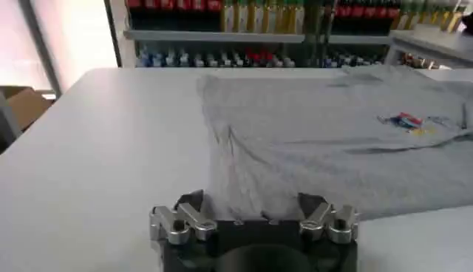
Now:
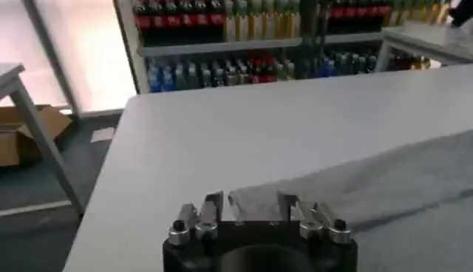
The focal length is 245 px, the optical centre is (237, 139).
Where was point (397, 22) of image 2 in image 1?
[407, 27]
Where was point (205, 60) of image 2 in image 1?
[199, 51]
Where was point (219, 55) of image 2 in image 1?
[214, 47]
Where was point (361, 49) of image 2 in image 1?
[366, 53]
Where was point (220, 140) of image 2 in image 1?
[188, 124]
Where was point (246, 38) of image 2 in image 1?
[245, 29]
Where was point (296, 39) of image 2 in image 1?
[299, 36]
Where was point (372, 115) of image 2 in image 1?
[384, 111]
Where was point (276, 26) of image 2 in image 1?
[278, 20]
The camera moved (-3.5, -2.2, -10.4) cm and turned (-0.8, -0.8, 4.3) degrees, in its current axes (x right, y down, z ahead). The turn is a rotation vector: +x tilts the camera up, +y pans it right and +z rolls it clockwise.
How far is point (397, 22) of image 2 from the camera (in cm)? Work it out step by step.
Match in image 1: (407, 27)
Lens distortion: small
Corrected for the turn = (407, 27) rotated by (0.8, 0.8, -4.3) degrees = (404, 9)
Parallax in y = 9 - 22 = -13 px
Pixels from centre = 9 - 139 = -130 px
Depth = (focal length × move down - pixels from centre × move ahead) / parallax = (245 × (-2.2) - (-130) × (-10.4)) / (-13) = (-539 - 1352) / (-13) = -1891 / (-13) = 145.5 cm
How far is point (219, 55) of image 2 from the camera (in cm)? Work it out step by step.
Match in image 1: (214, 47)
Lens distortion: small
Corrected for the turn = (214, 47) rotated by (0.8, 0.8, -4.3) degrees = (210, 45)
Parallax in y = 45 - 55 = -10 px
Pixels from centre = 45 - 139 = -94 px
Depth = (focal length × move down - pixels from centre × move ahead) / parallax = (245 × (-2.2) - (-94) × (-10.4)) / (-10) = (-539 - 977.6) / (-10) = -1516.6 / (-10) = 151.7 cm
